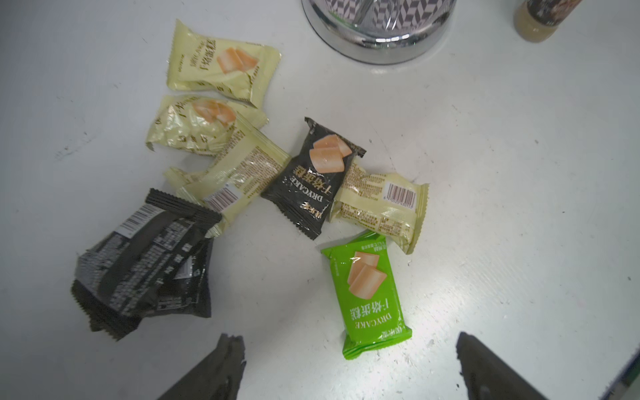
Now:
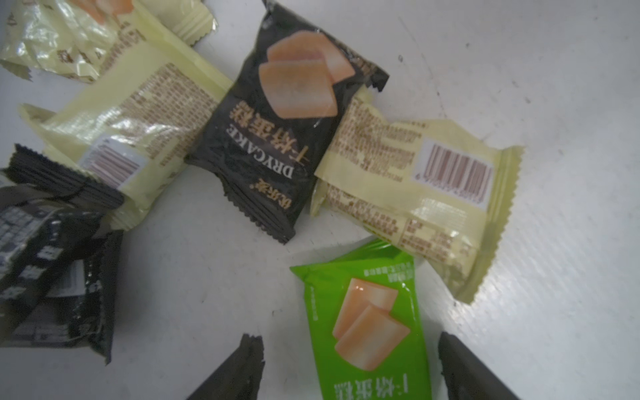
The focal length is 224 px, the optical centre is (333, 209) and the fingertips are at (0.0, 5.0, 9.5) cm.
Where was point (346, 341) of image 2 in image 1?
[354, 285]
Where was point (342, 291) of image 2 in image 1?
[351, 259]
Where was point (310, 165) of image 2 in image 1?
[331, 195]
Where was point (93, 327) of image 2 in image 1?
[193, 299]
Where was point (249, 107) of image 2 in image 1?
[303, 168]
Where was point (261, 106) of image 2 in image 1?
[309, 167]
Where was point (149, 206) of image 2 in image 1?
[232, 222]
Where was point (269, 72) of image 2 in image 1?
[314, 153]
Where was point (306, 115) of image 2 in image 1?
[330, 171]
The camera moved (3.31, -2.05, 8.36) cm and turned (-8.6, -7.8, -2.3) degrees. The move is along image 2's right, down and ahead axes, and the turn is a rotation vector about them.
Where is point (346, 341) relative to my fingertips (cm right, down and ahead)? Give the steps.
Match in image 1: (354, 285)
Lens distortion: small
Without the rotation = (354, 285) rotated by (8.6, 7.8, 2.3) degrees = (382, 252)
Shift in y = 252 - 341 = -89 px
Pixels from centre = 252 - 209 = 43 px
Depth = (focal length · move down - pixels from centre · move ahead) / shift = (224 · (-2.05) - 43 · 8.36) / (-89) = (-459.2 - 359.48) / (-89) = -818.68 / (-89) = 9.2 cm
Right of the camera ≈ 0.5 cm
Down from the camera ≈ 5.1 cm
From the fingertips = (right, down, depth) - fingertips = (0.5, 5.1, 9.2) - (0.0, 5.0, 9.5) = (0.5, 0.1, -0.3) cm
If I closed now, would that point be between the fingertips? yes
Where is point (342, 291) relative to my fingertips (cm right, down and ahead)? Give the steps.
Match in image 1: (351, 259)
Lens distortion: small
Without the rotation = (351, 259) rotated by (8.6, 7.8, 2.3) degrees = (380, 226)
Shift in y = 226 - 291 = -65 px
Pixels from centre = 226 - 209 = 17 px
Depth = (focal length · move down - pixels from centre · move ahead) / shift = (224 · (-2.05) - 17 · 8.36) / (-65) = (-459.2 - 142.12) / (-65) = -601.32 / (-65) = 9.3 cm
Right of the camera ≈ 0.4 cm
Down from the camera ≈ 3.2 cm
From the fingertips = (right, down, depth) - fingertips = (0.4, 3.2, 9.3) - (0.0, 5.0, 9.5) = (0.4, -1.8, -0.2) cm
If I closed now, would that point be between the fingertips? no
